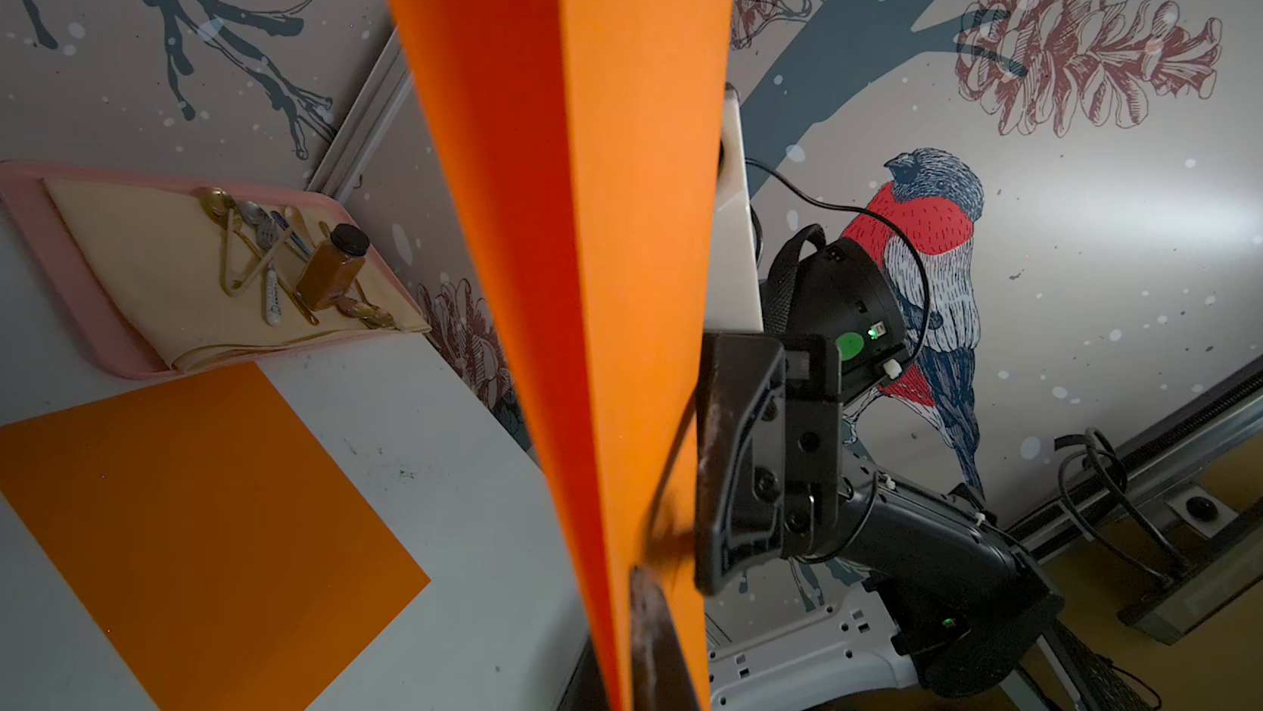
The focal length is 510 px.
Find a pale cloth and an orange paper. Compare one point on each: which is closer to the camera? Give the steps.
Pale cloth: at (147, 238), depth ≈ 55.1 cm
Orange paper: at (223, 553), depth ≈ 41.8 cm
Comparison: 41.8 < 55.1
Answer: orange paper
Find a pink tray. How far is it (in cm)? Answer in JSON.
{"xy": [122, 351], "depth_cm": 46.2}
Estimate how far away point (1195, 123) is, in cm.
52.0
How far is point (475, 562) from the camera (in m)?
0.576
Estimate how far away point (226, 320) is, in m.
0.551
